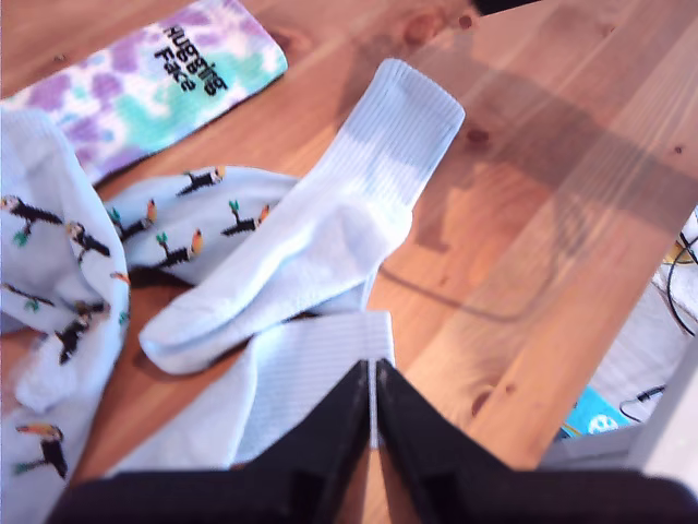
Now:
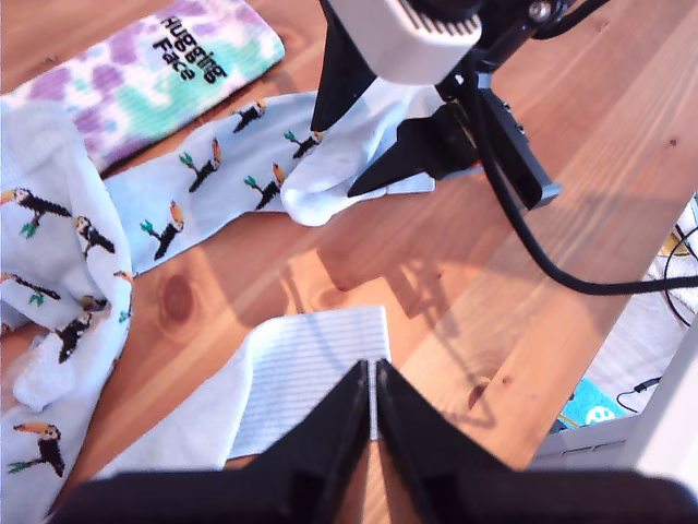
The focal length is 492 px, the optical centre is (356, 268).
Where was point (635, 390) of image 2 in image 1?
[638, 399]
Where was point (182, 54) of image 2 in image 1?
[184, 64]
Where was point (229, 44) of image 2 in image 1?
[231, 55]
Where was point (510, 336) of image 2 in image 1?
[514, 345]
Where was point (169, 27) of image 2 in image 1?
[172, 37]
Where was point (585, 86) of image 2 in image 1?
[588, 93]
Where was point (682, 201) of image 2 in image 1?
[686, 210]
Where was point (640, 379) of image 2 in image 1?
[643, 387]
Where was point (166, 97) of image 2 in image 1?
[165, 108]
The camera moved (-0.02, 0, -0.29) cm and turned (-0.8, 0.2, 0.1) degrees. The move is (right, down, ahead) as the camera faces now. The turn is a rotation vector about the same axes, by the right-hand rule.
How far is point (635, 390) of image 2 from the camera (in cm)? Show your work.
Same point in image 1: (638, 399)
Lens distortion: small
Corrected for the turn = (638, 399) rotated by (0.8, -0.2, -0.1) degrees = (635, 391)
Parallax in y = 391 - 390 = 1 px, too small to triangulate
Depth ≈ 118.9 cm
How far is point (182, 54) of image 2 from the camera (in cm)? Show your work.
Same point in image 1: (184, 64)
Lens distortion: small
Corrected for the turn = (184, 64) rotated by (0.8, -0.2, -0.1) degrees = (181, 56)
Parallax in y = 56 - 54 = 2 px, too small to triangulate
Depth ≈ 30.0 cm
